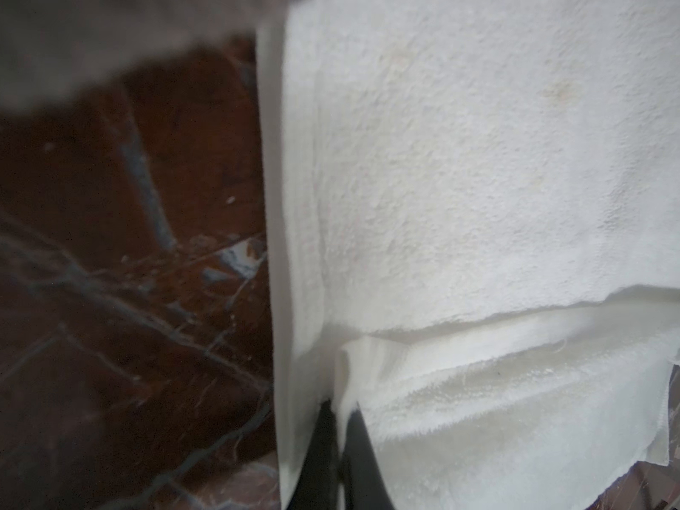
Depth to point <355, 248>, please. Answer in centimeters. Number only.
8.6
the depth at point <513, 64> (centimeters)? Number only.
8.3
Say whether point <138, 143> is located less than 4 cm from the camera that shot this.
Nope
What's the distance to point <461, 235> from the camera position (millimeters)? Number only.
92
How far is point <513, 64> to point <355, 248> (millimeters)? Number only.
68
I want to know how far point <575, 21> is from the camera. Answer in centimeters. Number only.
8.8
